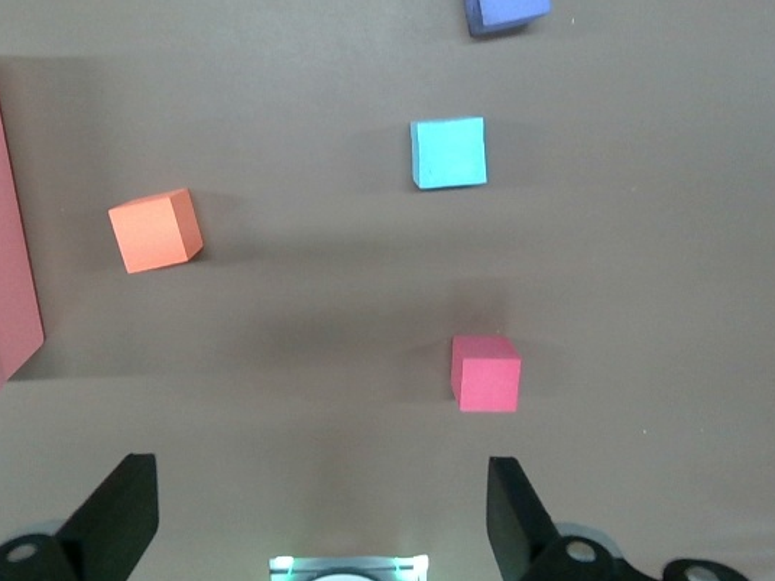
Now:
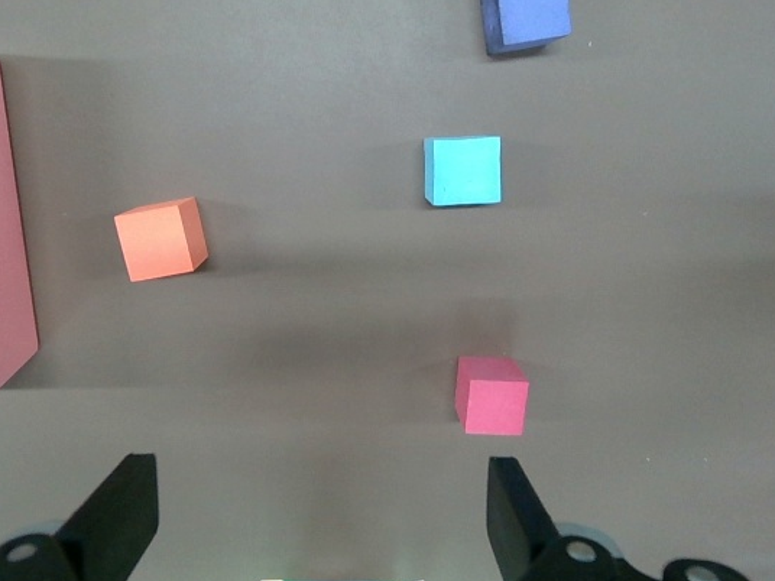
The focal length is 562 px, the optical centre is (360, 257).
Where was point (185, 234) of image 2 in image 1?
[178, 226]
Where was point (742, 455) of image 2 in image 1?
[738, 426]
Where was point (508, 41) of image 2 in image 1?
[487, 21]
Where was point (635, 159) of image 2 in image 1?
[622, 135]
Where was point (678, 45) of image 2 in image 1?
[662, 18]
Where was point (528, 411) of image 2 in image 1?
[524, 387]
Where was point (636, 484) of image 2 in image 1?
[634, 457]
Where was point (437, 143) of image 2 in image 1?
[421, 127]
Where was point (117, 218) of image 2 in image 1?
[112, 212]
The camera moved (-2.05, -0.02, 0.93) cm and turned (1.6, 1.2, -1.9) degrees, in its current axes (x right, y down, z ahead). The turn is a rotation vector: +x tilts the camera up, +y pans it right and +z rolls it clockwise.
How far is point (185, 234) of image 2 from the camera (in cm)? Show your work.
Same point in image 1: (178, 226)
Lens distortion: small
Without the rotation = (178, 226) rotated by (-1.6, -1.2, 1.9) degrees = (166, 235)
Shift in x = 166 - 185 = -19 px
Pixels from centre = 166 - 360 = -194 px
Depth = (focal length · move right - pixels from centre · move ahead) / shift = (562 · (-2.05) - (-194) · 0.93) / (-19) = (-1152.1 - (-180.42)) / (-19) = -971.68 / (-19) = 51.1 cm
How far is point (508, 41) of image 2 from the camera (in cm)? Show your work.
Same point in image 1: (487, 21)
Lens distortion: small
Without the rotation = (487, 21) rotated by (-1.6, -1.2, 1.9) degrees = (481, 44)
Shift in x = 481 - 508 = -27 px
Pixels from centre = 481 - 360 = 121 px
Depth = (focal length · move right - pixels from centre · move ahead) / shift = (562 · (-2.05) - 121 · 0.93) / (-27) = (-1152.1 - 112.53) / (-27) = -1264.63 / (-27) = 46.8 cm
